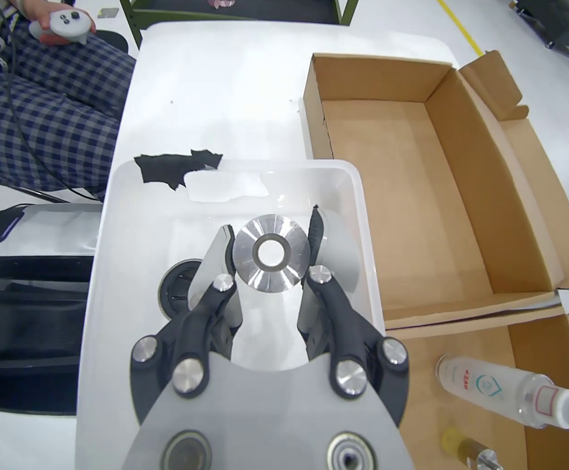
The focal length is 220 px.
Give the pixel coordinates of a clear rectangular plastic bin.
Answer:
(364,250)

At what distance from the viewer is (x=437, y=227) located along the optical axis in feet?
0.907

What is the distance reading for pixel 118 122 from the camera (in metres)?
0.369

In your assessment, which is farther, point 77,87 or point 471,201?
point 77,87

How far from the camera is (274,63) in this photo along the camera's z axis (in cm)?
33.7

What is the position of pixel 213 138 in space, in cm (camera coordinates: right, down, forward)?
(-9.9, -13.3, 28.7)

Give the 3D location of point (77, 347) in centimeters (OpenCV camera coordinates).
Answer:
(-47.2, 25.7, 45.8)

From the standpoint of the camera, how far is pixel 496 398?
6.34 inches

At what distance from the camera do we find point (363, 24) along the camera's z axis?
1.402 meters

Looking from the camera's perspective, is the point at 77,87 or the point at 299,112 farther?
the point at 77,87

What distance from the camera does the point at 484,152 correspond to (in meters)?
0.256

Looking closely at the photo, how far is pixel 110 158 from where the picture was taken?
357 mm

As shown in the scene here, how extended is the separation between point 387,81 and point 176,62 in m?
0.331

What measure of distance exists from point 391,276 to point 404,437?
15.9 centimetres

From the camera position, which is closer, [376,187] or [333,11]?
[376,187]

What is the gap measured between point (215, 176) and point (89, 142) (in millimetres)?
333

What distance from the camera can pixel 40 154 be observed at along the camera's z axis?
0.315 m

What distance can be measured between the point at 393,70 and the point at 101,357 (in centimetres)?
44.3
